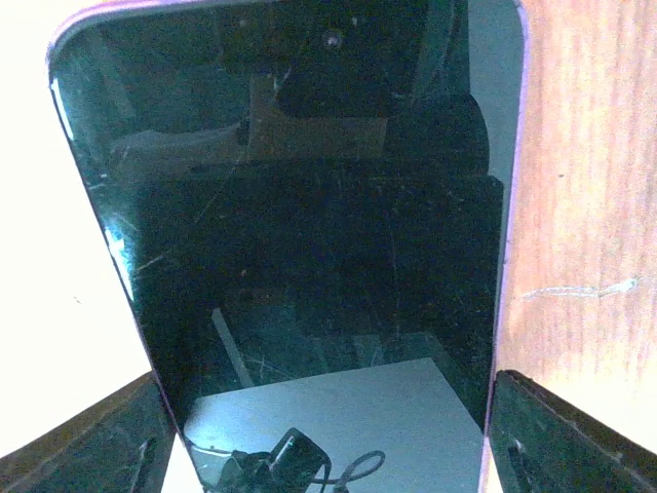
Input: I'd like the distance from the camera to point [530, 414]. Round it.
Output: 0.07 m or so.
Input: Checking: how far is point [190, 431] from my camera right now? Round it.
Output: It's 0.09 m away.
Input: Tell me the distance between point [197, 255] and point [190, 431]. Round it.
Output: Estimated: 0.04 m.
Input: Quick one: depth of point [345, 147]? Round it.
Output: Estimated at 0.06 m.
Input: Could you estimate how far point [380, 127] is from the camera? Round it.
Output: It's about 0.06 m away.
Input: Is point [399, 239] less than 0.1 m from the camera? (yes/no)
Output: yes
